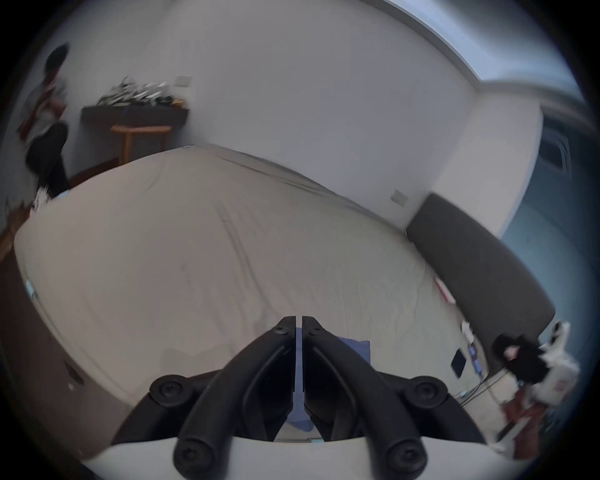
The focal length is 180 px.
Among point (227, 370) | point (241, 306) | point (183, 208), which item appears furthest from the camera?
point (183, 208)

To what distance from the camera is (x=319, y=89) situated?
0.989m

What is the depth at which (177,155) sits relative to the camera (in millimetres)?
753

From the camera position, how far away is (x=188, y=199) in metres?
0.497

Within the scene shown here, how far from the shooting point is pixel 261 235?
1.699ft

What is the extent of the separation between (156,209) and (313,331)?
0.535m

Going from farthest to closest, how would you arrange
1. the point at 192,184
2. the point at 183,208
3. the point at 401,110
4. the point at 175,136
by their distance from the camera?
the point at 175,136
the point at 401,110
the point at 192,184
the point at 183,208

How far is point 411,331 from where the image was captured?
0.449 meters

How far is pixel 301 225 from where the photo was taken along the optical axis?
0.678 meters

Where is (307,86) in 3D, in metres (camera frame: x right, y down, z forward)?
(0.050, -1.130, 0.977)

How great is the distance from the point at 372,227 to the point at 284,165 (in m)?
0.813

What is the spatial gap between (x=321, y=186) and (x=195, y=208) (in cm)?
106.9

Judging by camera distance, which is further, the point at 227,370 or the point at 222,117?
the point at 222,117

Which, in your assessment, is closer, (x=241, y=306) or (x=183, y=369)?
(x=183, y=369)

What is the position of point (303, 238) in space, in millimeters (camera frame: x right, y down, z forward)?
(10, -9, 612)

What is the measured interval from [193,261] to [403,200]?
1.671m

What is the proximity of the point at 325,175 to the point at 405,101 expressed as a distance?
3.158 feet

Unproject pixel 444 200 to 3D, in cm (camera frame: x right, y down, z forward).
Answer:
(122.8, -34.7, 116.4)

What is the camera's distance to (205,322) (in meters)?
0.253

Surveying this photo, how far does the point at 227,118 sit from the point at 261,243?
123.0 cm

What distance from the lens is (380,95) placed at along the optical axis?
975 mm

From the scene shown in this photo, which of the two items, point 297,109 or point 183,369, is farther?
point 297,109

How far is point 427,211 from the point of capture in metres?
1.330
